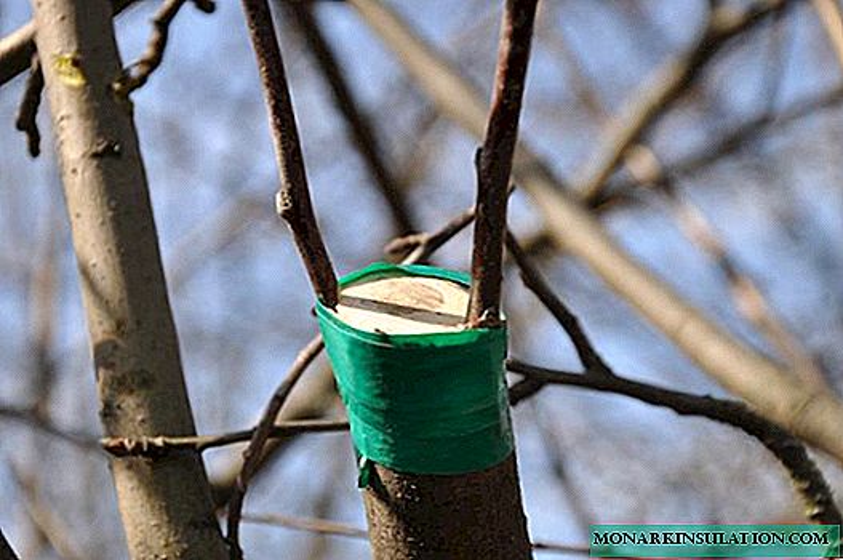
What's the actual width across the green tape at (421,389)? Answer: Roughly 4.0 centimeters
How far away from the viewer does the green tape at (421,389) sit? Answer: Roughly 48.9 centimeters
